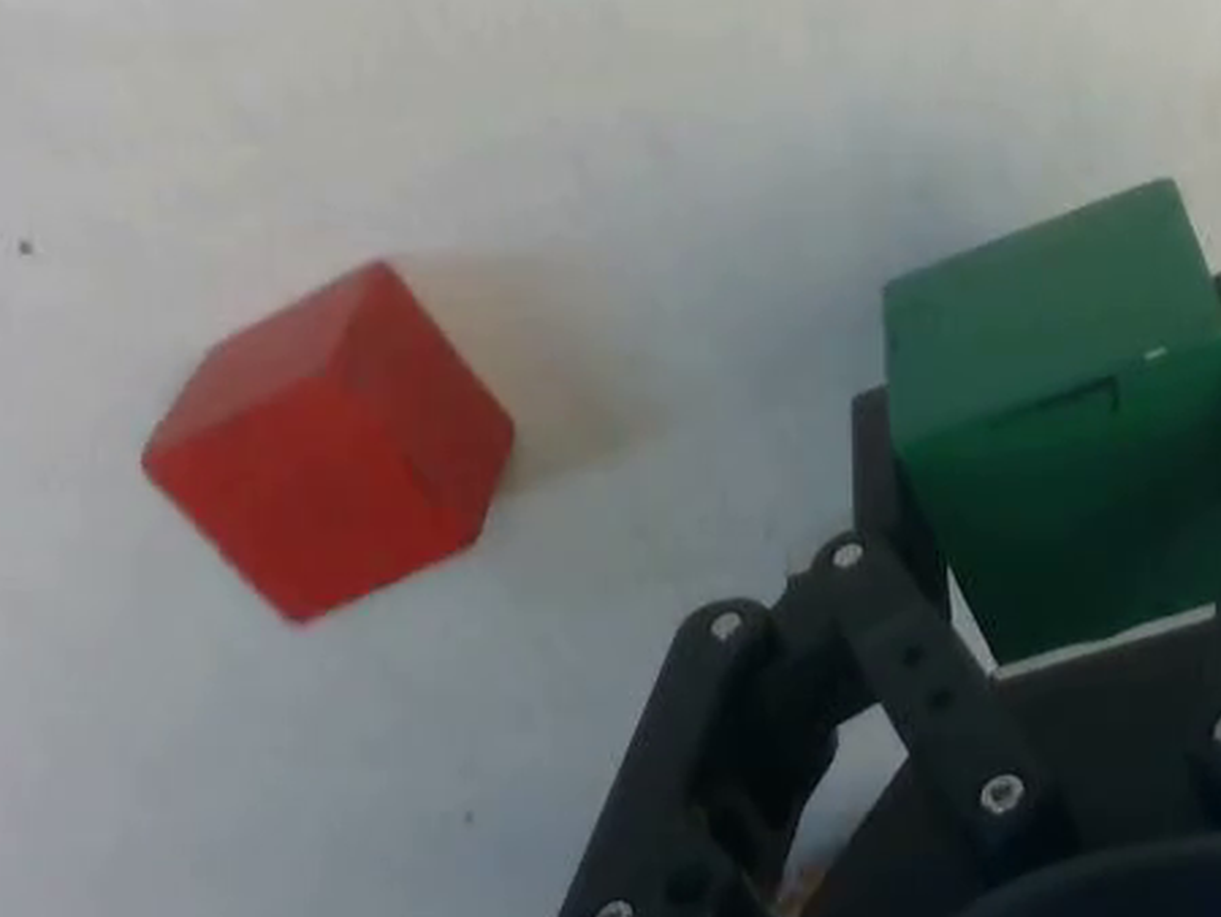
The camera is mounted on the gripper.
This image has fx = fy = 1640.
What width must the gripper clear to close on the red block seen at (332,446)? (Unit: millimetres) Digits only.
65
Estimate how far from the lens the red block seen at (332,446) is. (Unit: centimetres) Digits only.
32.5
